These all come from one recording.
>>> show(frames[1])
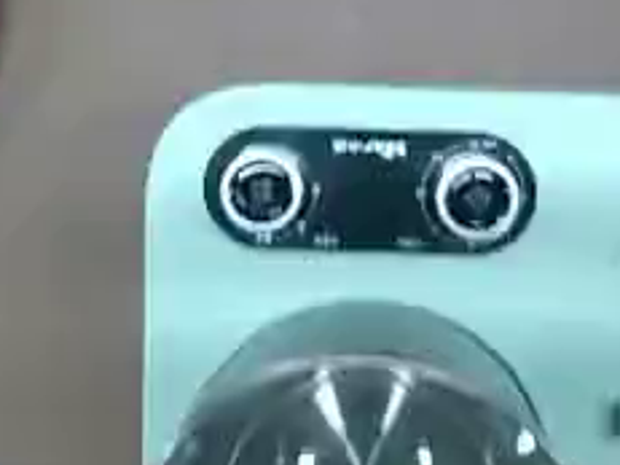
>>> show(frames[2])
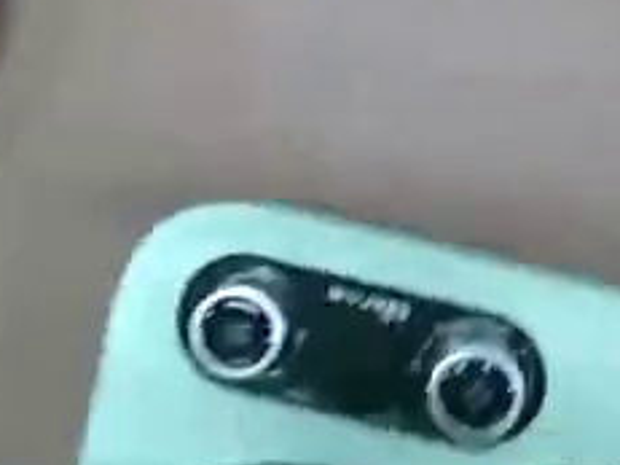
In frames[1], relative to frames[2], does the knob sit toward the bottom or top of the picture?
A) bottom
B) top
B
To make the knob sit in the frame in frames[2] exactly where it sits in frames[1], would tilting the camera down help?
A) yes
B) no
A
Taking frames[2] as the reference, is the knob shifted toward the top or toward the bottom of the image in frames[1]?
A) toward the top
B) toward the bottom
A
